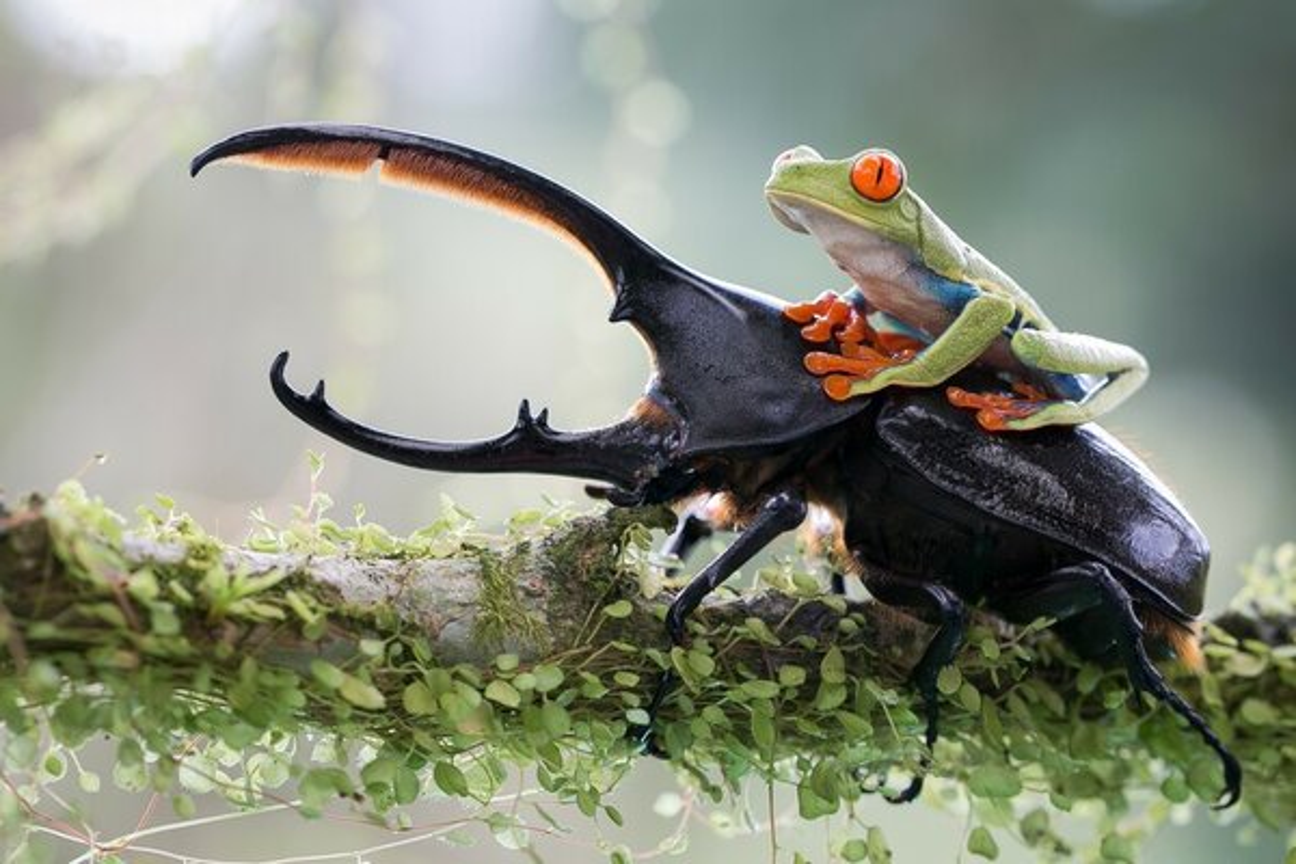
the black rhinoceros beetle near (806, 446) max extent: 14.0 centimeters
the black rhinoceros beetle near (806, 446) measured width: 4.3 centimeters
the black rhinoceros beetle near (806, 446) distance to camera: 28.8 centimeters
